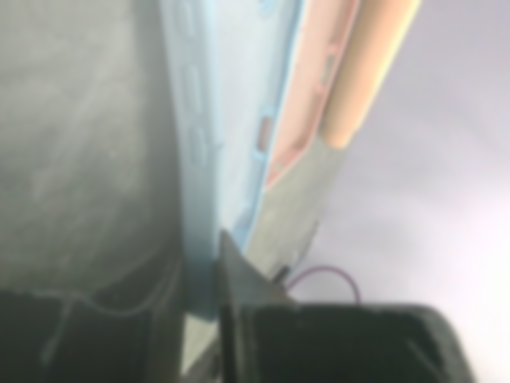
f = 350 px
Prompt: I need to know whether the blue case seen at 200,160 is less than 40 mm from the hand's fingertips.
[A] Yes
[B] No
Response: B

